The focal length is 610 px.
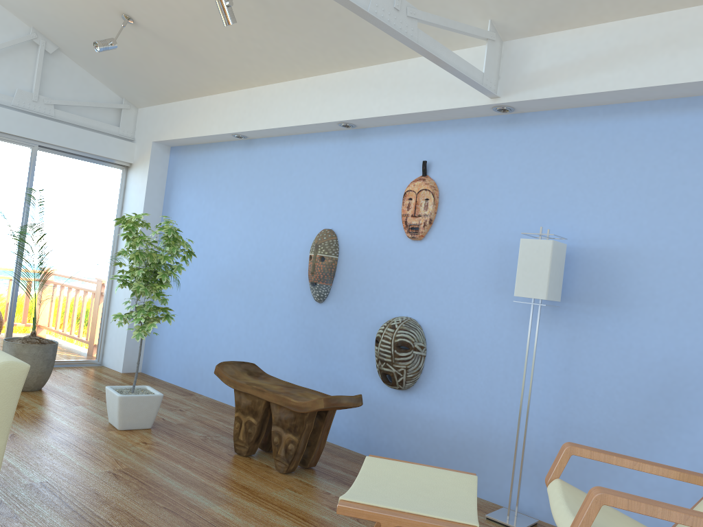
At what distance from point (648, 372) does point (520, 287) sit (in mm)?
714

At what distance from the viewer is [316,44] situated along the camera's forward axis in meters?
4.03

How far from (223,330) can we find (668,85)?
3.68 metres

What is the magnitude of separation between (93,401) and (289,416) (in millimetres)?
1907

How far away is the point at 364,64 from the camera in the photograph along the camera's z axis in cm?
404

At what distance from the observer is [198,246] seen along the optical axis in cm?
545

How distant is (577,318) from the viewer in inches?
125

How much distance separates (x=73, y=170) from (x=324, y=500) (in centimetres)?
410

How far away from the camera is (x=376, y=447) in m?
3.93

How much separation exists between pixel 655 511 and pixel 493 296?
1832mm

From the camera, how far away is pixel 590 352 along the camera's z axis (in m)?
3.11

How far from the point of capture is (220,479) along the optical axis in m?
3.22

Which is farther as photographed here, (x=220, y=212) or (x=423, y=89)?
(x=220, y=212)

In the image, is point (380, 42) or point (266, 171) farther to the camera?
point (266, 171)

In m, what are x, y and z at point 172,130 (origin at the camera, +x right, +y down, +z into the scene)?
(-1.63, -1.22, 5.55)

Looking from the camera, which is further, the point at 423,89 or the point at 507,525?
the point at 423,89

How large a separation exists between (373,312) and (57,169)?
3.40 meters

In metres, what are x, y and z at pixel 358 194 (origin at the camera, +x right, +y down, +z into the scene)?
(0.05, -0.48, 4.26)

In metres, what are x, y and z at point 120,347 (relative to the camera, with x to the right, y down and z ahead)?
(-2.19, 0.80, 5.77)

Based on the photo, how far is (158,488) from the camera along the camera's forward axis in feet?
9.81

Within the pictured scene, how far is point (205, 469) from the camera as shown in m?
3.35

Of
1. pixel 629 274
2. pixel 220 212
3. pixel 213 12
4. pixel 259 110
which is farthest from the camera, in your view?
pixel 220 212

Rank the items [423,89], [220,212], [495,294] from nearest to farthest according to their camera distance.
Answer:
[495,294], [423,89], [220,212]
